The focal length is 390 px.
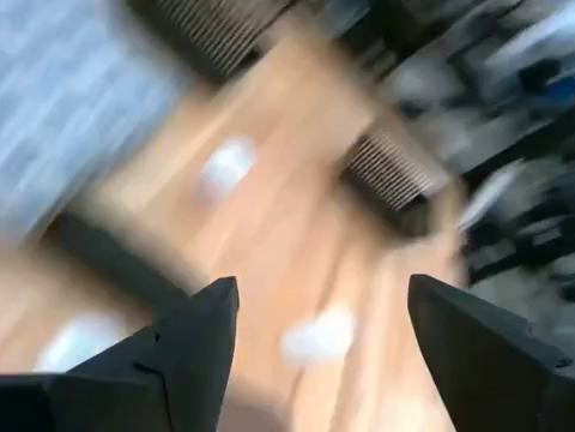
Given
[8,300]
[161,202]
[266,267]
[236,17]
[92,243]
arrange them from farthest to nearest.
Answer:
1. [236,17]
2. [266,267]
3. [161,202]
4. [92,243]
5. [8,300]

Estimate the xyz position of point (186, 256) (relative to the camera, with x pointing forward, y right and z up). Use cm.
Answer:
(30.0, -7.8, -3.1)

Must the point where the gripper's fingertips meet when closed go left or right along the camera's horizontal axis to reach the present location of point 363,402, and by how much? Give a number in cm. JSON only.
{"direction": "right", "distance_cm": 5.8}

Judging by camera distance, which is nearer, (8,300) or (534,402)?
(534,402)

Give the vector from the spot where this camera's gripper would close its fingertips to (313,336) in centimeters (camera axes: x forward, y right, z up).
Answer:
(23.5, 1.2, -8.7)

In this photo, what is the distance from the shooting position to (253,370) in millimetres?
295

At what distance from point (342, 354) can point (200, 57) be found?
32.6 cm

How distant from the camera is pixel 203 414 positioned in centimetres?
7.6

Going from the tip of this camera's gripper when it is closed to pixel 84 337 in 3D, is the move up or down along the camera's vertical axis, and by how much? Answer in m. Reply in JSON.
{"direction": "down", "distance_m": 0.054}

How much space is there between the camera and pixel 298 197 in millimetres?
410

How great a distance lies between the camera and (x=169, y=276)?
0.933ft

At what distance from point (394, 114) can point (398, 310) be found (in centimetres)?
34.5

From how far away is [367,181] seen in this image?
18.53 inches

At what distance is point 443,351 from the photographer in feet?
0.286

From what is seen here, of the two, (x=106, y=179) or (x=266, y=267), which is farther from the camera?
(x=266, y=267)

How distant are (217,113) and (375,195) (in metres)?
0.212

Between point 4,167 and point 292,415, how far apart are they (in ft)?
0.858

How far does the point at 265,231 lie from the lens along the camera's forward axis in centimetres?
36.2

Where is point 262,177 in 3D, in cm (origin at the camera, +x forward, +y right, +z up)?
(38.9, -2.4, 3.9)

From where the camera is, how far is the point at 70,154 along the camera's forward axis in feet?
0.836

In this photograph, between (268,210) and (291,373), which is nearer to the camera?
(291,373)

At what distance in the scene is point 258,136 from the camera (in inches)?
16.14

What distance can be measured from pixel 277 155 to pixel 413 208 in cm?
19.0

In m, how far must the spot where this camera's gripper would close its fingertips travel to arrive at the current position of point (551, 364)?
0.059

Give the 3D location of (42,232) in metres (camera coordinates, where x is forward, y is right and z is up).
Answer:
(0.244, -0.155, -0.010)

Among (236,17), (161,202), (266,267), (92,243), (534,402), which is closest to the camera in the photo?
(534,402)

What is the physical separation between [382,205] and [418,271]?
0.099 metres
